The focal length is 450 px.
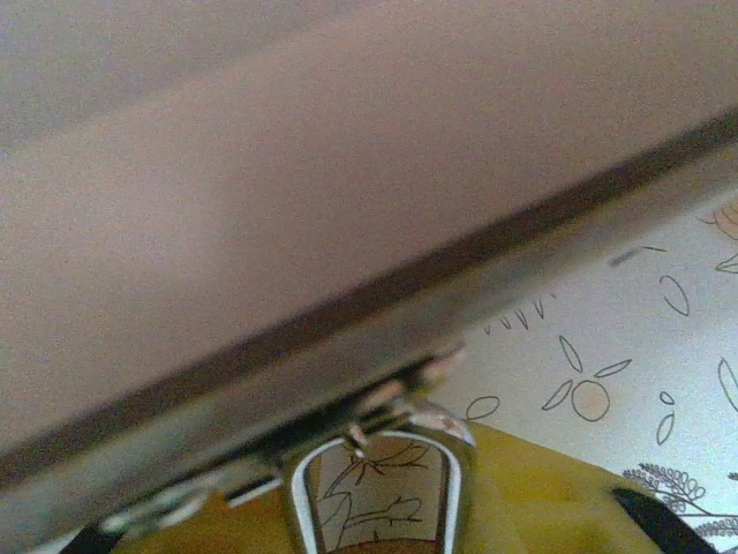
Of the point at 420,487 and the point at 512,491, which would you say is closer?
the point at 512,491

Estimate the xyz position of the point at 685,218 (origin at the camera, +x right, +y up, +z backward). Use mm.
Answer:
(79, 15, -112)

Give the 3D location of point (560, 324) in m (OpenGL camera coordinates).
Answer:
(0.045, -0.011, -0.107)

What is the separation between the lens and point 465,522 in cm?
6.6

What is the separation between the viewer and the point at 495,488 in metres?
0.067

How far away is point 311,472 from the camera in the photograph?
0.255ft

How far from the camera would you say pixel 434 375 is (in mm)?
103

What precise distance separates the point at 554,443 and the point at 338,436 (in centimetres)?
4.9

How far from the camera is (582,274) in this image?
109 millimetres

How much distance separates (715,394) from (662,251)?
36 millimetres

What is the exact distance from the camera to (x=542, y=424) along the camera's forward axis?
4.05 inches

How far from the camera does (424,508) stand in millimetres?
99

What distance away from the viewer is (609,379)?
0.346 ft

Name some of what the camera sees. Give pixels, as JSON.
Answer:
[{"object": "pink box", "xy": [288, 195]}]

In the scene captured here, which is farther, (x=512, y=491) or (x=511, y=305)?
(x=511, y=305)

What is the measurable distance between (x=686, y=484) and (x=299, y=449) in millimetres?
90
